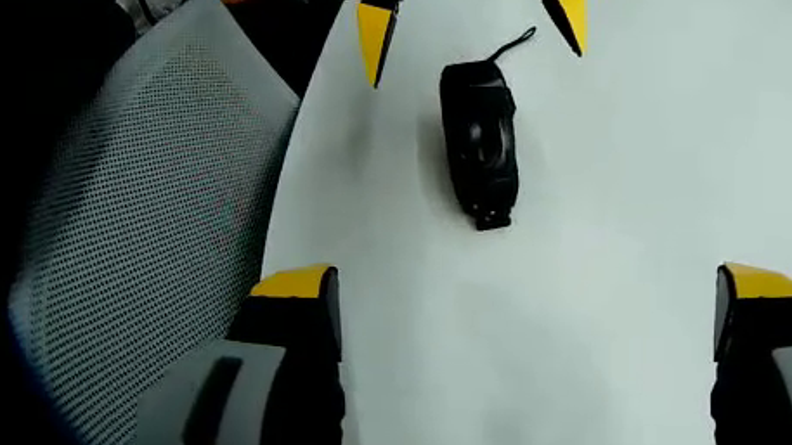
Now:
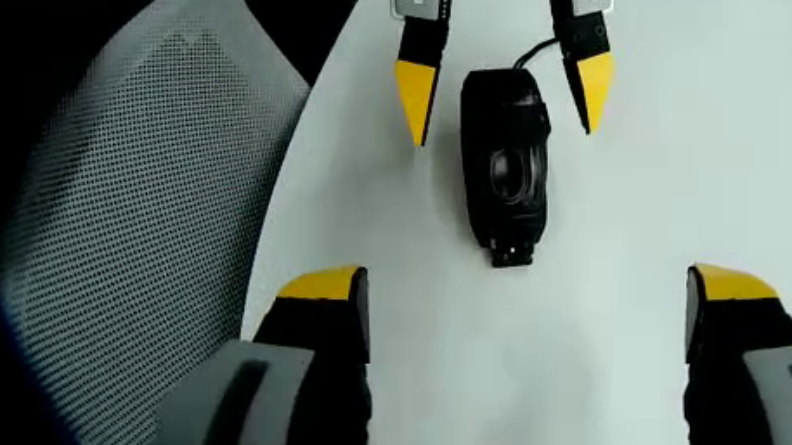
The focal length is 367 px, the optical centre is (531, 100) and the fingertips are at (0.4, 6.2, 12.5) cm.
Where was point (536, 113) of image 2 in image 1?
[502, 93]
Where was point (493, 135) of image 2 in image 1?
[466, 111]
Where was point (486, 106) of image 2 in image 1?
[459, 90]
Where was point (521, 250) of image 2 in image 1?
[500, 212]
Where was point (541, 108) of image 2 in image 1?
[506, 90]
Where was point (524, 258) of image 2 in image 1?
[503, 220]
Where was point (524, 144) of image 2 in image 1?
[494, 116]
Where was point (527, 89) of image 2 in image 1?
[494, 74]
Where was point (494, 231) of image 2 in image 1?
[476, 198]
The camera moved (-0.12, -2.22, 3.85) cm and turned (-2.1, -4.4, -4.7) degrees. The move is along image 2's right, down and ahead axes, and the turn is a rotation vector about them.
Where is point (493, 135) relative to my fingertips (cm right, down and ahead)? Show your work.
In image 1: (466, 111)
Lens distortion: small
With the camera's turn undone = (466, 111) rotated by (2.1, 4.4, 4.7) degrees = (495, 93)
Shift in y = 93 − 135 = -42 px
Pixels from centre = 93 − 100 = -7 px
Depth = (focal length × move down − pixels from centre × move ahead) / shift = (367 × (-2.22) − (-7) × 3.85) / (-42) = (-814.74 − (-26.95)) / (-42) = -787.79 / (-42) = 18.8 cm
Right of the camera = (x − centre x) × depth / focal length = (493 − 531) × 18.8 / 367 = -1.9 cm
Down from the camera = (y − centre y) × depth / focal length = (135 − 100) × 18.8 / 367 = 1.8 cm
Offset = (right, down, depth) − fingertips = (-1.9, 1.8, 18.8) − (0.4, 6.2, 12.5) = (-2.3, -4.4, 6.3) cm
Between the fingers? no
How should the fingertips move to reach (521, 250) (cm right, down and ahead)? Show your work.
In image 1: (500, 212)
Lens distortion: too large to triangulate
Estimated depth ≈ 19.5 cm
Right of the camera ≈ -0.5 cm
Down from the camera ≈ 8.5 cm
Offset = (right, down, depth) − fingertips = (-0.5, 8.5, 19.5) − (0.4, 6.2, 12.5) = (-0.9, 2.3, 7.0) cm
Between the fingers? no
